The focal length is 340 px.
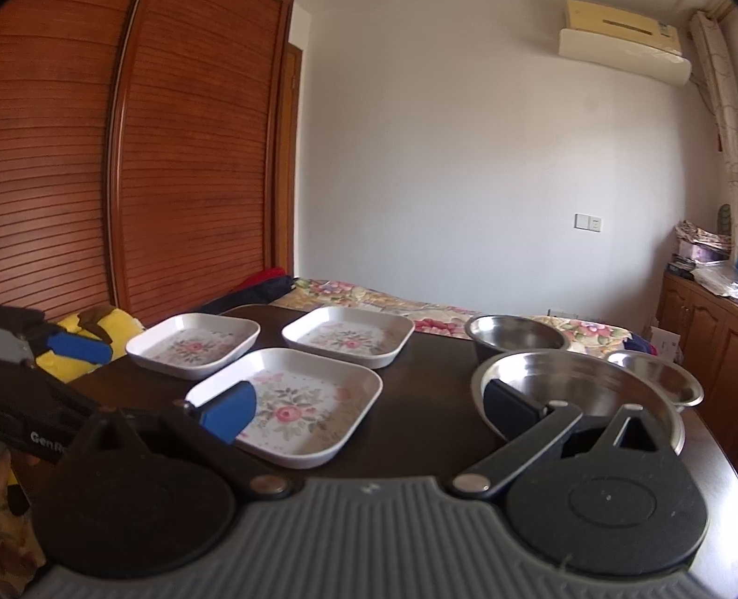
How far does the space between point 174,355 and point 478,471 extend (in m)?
0.382

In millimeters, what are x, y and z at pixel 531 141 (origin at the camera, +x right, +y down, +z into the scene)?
(958, -939, 1734)

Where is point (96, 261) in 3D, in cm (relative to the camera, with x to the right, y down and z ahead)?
(-72.0, -10.2, 70.2)

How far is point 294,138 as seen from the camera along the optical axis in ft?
7.266

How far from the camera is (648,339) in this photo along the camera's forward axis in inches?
59.01

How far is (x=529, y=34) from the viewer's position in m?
1.526

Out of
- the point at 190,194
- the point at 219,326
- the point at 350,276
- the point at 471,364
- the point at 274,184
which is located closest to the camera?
the point at 471,364

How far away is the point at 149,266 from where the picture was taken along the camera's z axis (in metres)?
0.847

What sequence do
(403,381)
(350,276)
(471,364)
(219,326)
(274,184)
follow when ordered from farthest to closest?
(350,276)
(274,184)
(219,326)
(471,364)
(403,381)

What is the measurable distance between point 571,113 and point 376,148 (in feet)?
4.157

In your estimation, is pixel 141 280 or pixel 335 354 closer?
pixel 335 354

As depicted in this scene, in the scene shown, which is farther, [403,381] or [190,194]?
[190,194]

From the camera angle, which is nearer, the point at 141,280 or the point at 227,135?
the point at 141,280

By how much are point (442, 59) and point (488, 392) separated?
2.318m

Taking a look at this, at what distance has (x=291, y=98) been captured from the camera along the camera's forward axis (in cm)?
208.2

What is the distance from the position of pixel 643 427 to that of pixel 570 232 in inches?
82.08

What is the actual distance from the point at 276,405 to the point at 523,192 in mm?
1972

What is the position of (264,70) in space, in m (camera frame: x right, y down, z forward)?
(-0.417, -0.910, 1.110)

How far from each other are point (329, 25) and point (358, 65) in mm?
487

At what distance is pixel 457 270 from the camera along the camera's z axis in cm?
208.4

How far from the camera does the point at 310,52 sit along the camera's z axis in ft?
6.768

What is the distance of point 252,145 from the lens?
116.6 cm

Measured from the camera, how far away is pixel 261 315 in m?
0.515
